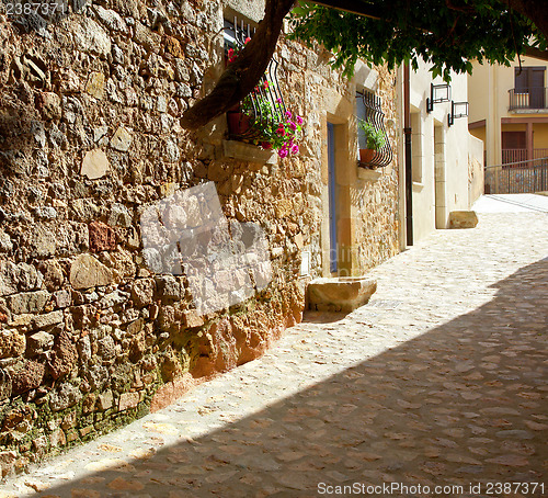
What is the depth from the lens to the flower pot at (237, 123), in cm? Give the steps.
Opposite edges: (238, 111), (238, 136)
Physical size across the view ≈ 18.3 cm
Size in pixels = 136 − 111 = 25 px
Focal length ≈ 550 px
Distance from the camera = focal length × physical size / size in pixels = 550 × 18.3 / 25 = 402.6 cm
